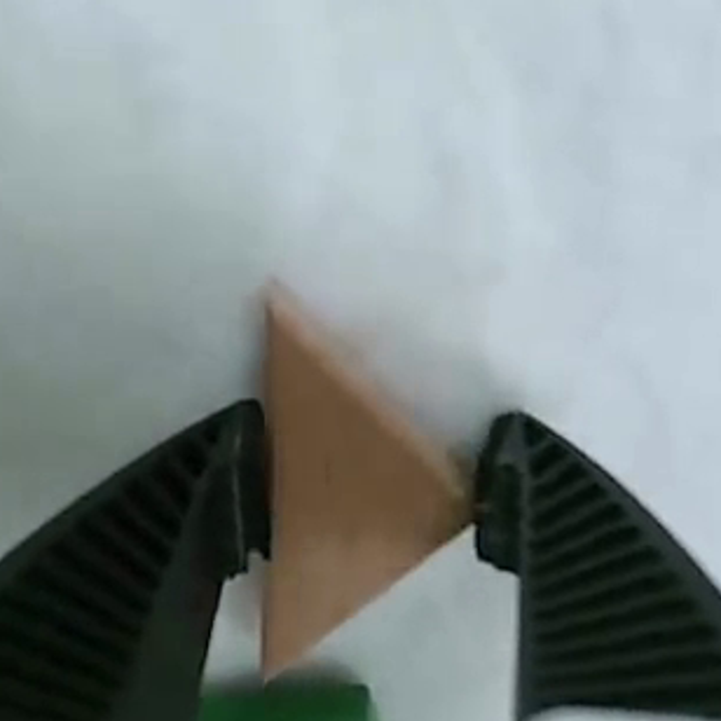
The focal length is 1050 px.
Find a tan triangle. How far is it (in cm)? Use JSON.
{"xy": [366, 497], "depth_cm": 11.9}
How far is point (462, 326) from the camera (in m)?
0.113
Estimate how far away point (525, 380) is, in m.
0.115
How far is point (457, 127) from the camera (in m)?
0.106
